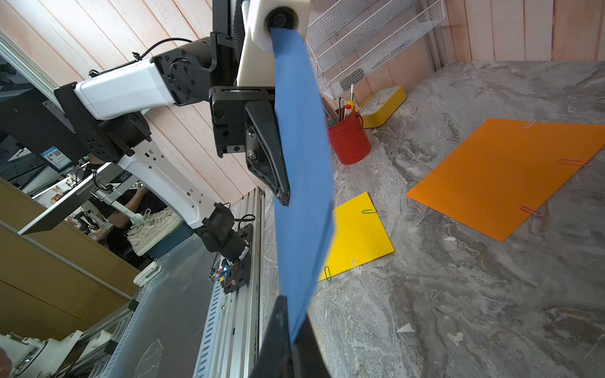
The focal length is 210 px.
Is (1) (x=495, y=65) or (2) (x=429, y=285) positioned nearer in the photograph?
(2) (x=429, y=285)

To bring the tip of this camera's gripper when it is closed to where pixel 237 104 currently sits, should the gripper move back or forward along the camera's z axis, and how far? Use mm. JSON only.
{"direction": "forward", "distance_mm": 72}

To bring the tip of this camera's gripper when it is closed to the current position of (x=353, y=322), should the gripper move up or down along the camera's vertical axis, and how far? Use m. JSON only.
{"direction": "down", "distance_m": 0.129}

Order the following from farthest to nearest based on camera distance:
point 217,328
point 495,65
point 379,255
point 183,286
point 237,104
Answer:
point 183,286
point 495,65
point 217,328
point 379,255
point 237,104

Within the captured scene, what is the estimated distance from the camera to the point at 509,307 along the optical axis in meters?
0.221

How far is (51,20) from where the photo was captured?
560 mm

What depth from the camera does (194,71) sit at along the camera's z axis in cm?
24.3

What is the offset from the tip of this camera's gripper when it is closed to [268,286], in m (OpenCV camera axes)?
(-0.047, 0.145, 0.349)

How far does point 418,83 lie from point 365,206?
0.514m

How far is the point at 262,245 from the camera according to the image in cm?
55.4

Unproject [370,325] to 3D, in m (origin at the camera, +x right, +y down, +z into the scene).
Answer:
(0.107, 0.175, 0.284)

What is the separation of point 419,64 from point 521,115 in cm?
39.3

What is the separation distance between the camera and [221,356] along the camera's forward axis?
391 mm

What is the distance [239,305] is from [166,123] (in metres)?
0.605

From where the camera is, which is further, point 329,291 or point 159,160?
point 159,160

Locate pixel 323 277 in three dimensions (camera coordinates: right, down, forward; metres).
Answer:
(0.060, 0.152, 0.379)

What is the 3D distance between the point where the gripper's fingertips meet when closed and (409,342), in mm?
240

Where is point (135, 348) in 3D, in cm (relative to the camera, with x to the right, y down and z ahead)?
(-41.7, 40.8, 56.8)

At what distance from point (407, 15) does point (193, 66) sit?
2.005 feet

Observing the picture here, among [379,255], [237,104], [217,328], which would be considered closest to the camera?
[237,104]

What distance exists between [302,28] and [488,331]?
0.317m

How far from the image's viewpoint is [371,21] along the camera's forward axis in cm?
55.5

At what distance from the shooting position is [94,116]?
0.340 metres

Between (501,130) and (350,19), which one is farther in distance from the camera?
(350,19)

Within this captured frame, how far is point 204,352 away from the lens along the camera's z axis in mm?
421

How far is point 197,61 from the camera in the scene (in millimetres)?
235

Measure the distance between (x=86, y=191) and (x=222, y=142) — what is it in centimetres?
93.9
